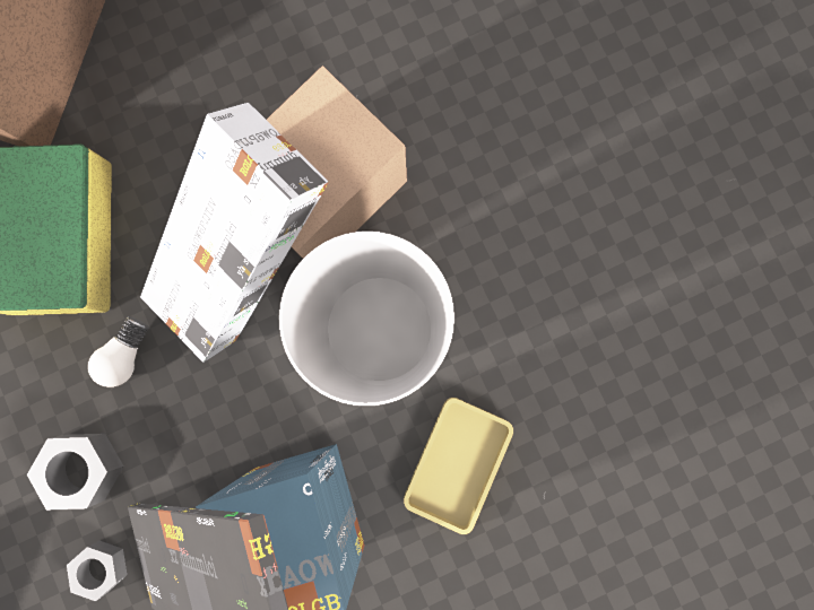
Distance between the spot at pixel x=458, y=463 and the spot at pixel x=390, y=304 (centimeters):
10.0
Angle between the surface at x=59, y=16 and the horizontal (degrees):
90
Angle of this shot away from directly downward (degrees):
5
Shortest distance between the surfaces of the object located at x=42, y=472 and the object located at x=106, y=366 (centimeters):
2.8
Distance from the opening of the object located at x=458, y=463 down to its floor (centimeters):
0.8
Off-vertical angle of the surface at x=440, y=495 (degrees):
90
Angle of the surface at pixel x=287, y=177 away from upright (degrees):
45
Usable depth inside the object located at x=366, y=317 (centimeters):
9.4
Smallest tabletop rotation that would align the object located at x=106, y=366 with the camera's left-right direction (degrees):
60
